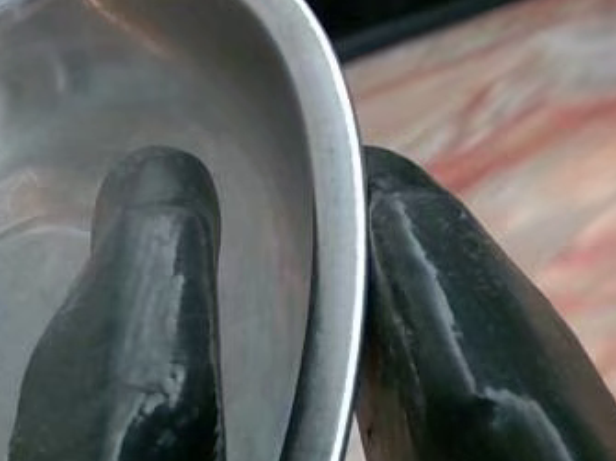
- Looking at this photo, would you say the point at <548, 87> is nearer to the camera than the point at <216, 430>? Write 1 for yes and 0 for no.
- 0
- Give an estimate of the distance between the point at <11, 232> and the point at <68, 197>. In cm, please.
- 1.9 cm
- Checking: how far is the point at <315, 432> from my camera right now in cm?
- 6.5 cm
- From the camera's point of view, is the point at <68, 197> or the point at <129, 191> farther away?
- the point at <68, 197>
